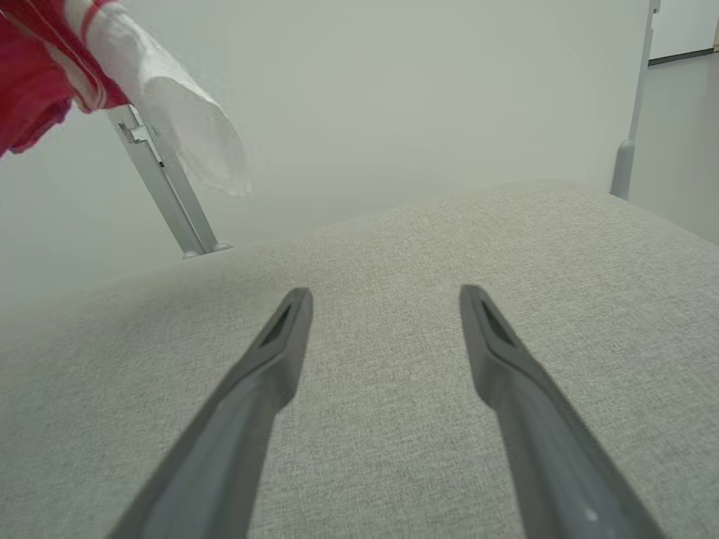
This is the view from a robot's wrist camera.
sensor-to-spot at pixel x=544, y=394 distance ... 70mm.
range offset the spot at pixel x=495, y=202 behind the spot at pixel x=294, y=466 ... 222mm.
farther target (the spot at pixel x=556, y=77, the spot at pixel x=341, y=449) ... The spot at pixel x=556, y=77.
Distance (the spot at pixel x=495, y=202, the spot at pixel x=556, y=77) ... 480mm.
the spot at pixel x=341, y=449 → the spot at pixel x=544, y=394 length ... 152mm.
